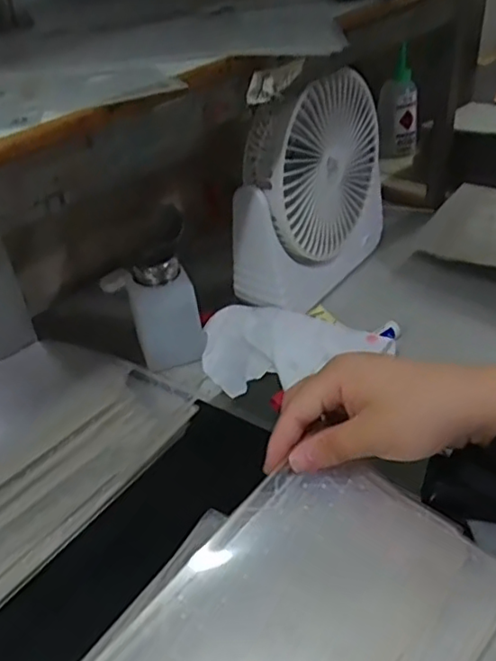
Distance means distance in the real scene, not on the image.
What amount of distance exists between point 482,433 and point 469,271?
0.974ft

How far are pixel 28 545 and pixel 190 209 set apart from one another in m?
0.523

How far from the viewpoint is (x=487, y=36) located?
1526 mm

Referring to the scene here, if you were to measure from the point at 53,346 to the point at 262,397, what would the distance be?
19.8 centimetres

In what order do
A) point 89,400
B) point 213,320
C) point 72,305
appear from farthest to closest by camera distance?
point 72,305 > point 213,320 > point 89,400

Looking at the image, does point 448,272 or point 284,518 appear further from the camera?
point 448,272

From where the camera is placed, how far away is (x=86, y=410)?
0.475 meters

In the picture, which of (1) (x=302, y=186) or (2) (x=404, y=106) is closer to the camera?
(1) (x=302, y=186)

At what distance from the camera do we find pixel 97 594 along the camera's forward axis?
0.582 m

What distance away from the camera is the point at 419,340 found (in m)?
0.590

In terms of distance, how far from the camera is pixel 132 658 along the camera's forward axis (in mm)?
311

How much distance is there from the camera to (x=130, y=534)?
0.598 meters

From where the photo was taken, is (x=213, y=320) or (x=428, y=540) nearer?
(x=428, y=540)

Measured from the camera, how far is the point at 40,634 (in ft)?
1.831

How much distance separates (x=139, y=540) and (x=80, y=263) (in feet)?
1.053

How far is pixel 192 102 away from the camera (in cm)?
37.3

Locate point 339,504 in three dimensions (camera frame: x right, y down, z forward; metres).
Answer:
(0.058, 0.109, 0.379)

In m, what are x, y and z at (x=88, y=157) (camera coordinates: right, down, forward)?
(-0.085, -0.092, 0.334)

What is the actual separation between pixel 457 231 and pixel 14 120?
17.71 inches

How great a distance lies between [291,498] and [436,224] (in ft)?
1.254

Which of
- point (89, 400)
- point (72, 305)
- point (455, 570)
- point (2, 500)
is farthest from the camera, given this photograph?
point (72, 305)

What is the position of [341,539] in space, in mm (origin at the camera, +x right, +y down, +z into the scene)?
(56, 126, 362)

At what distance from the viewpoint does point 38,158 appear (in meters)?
0.308
